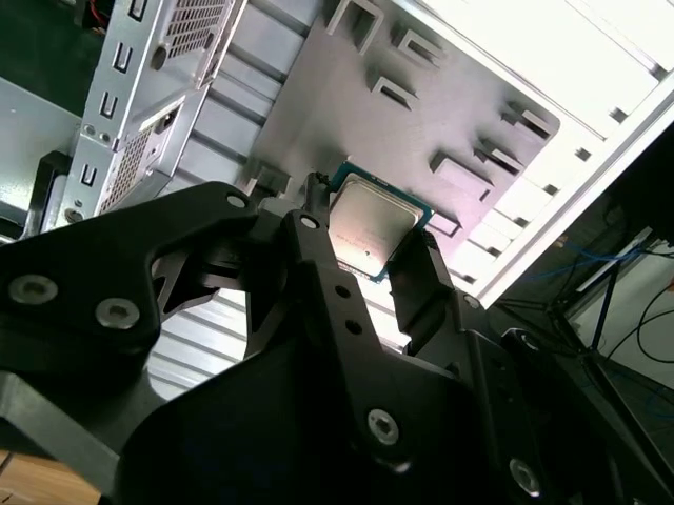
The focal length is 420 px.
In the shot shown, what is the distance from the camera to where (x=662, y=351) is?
1499 millimetres

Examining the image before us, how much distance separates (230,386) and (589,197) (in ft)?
1.38

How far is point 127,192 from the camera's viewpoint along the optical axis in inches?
12.34

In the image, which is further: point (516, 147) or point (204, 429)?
point (516, 147)

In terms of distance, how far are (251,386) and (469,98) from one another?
330 mm

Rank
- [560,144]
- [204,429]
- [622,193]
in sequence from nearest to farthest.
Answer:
[204,429], [560,144], [622,193]

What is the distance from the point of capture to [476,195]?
0.37m

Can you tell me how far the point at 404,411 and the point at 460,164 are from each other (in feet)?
1.07

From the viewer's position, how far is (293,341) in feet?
0.27

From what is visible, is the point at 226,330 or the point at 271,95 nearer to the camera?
the point at 271,95

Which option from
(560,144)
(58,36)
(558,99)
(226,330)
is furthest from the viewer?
(226,330)

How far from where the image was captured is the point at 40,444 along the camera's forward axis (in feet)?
0.21

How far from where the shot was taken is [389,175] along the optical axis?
0.37 metres

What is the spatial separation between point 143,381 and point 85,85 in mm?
327

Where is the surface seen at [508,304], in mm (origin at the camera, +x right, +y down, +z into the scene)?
(589, 187, 1423)

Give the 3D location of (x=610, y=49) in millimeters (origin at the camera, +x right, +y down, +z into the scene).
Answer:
(214, -156, 321)

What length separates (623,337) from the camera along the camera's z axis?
144.7 cm

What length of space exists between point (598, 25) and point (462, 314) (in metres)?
0.32

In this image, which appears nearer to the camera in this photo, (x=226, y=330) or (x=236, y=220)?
(x=236, y=220)

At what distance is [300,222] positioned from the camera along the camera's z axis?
0.11 metres

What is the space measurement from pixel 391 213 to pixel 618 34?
0.996 feet

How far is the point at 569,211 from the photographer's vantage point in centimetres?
40.0

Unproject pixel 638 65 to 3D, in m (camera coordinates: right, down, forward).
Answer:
(0.241, -0.147, 0.328)
